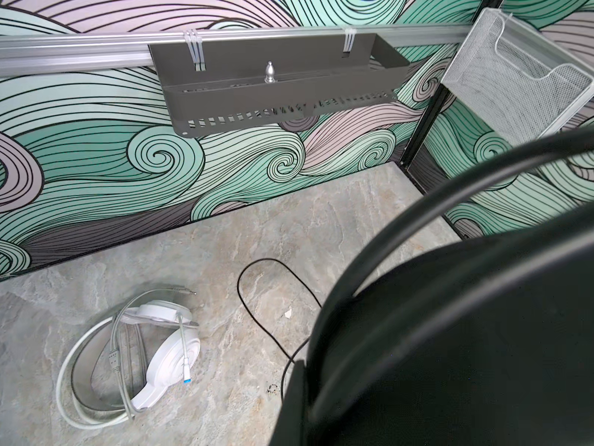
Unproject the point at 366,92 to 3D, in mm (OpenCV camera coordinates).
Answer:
(121, -209, 427)

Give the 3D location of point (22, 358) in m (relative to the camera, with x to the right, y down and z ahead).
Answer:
(-0.507, 0.234, 0.488)

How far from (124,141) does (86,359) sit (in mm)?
388

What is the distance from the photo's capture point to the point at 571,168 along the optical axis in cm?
51.7

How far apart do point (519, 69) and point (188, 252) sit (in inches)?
32.21

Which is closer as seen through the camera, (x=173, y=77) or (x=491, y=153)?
(x=173, y=77)

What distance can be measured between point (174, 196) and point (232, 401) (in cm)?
44.3

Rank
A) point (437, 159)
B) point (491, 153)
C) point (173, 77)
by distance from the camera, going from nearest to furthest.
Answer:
point (173, 77)
point (491, 153)
point (437, 159)

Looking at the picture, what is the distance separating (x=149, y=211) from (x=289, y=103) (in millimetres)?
446

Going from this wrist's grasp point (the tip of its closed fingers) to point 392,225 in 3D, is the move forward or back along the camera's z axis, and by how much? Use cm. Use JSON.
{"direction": "back", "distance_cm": 2.3}

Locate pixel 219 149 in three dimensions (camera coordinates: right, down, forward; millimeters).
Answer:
(-176, -157, 590)

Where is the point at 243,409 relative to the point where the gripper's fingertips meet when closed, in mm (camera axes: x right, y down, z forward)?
(-102, 271, 371)

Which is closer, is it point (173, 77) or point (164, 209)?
point (173, 77)

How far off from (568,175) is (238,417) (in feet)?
2.740

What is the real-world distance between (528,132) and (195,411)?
833mm

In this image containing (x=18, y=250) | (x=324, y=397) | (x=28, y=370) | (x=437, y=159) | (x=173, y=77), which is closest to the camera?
(x=324, y=397)

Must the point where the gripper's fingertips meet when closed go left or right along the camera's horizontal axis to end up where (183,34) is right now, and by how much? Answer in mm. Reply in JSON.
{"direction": "left", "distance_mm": 172}

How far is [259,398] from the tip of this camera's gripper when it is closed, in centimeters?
46.8

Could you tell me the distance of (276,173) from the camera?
0.719 metres

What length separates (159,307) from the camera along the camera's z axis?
1.495 feet

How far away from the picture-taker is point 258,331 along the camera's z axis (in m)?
0.541

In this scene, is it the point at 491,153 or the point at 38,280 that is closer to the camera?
the point at 38,280

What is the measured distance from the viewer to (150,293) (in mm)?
571

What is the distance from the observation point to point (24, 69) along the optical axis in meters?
0.343

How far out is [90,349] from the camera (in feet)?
1.639

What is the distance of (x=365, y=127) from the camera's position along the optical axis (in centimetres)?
73.6

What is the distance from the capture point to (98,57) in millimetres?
365
